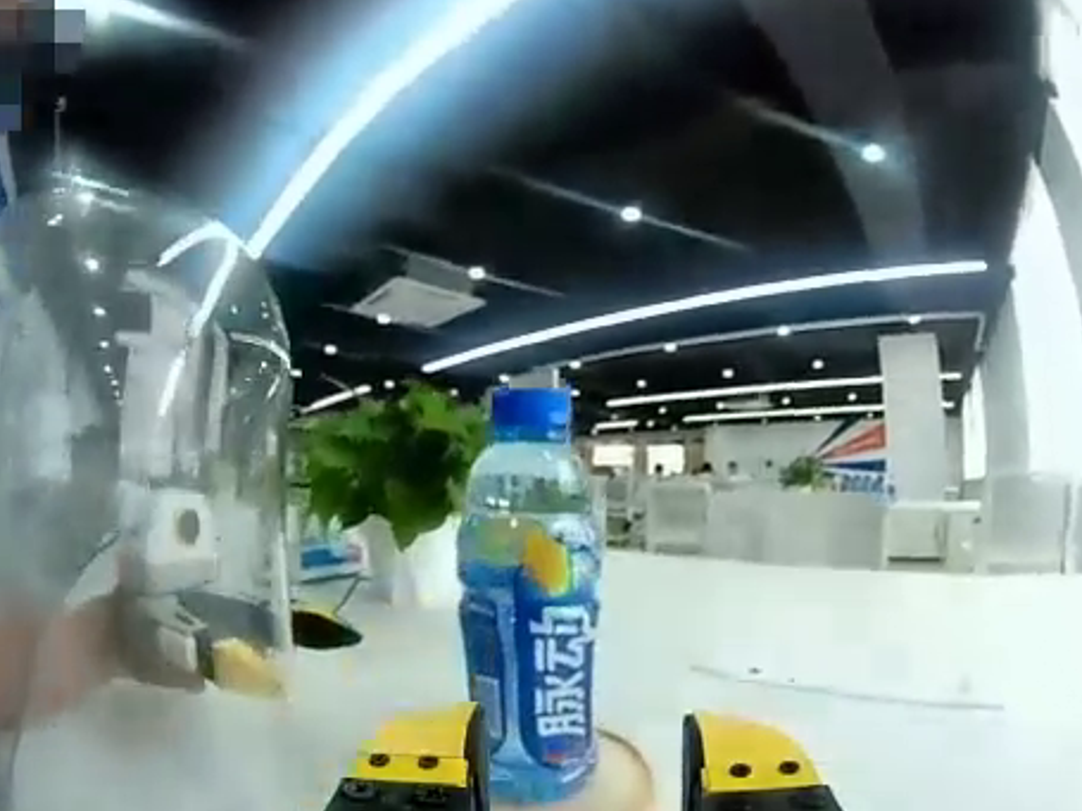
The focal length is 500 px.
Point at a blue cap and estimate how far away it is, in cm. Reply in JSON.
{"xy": [526, 412], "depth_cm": 23.0}
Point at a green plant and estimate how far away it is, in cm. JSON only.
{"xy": [388, 460], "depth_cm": 60.1}
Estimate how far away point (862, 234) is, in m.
2.957
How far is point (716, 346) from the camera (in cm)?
503.4
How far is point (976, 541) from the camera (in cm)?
154.4
